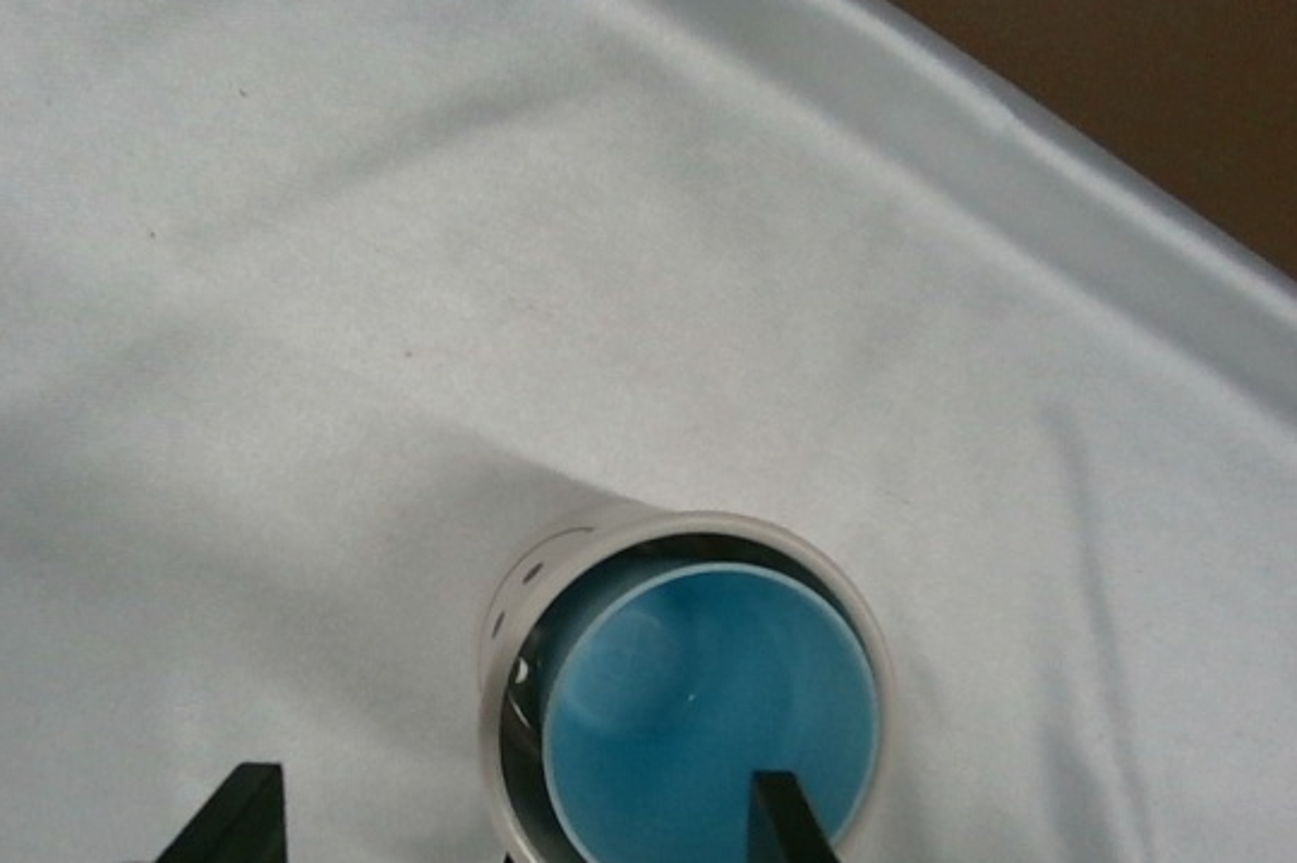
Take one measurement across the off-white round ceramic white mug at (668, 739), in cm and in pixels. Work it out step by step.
Physical size ≈ 9.1 cm
Endpoints: (480, 759), (888, 717)
Size in the image = sqrt((888 - 480)^2 + (759 - 717)^2) = 410 px
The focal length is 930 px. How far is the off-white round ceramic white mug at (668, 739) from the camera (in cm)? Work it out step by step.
Distance = focal length * physical size / size in the image = 930 * 9.1 / 410 = 20.6 cm
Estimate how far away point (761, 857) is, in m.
0.14
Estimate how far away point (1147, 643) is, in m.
0.32
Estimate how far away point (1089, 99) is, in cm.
30.0
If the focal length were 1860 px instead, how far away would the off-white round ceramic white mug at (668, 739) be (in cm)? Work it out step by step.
Distance = focal length * physical size / size in the image = 1860 * 9.1 / 410 = 41.3 cm
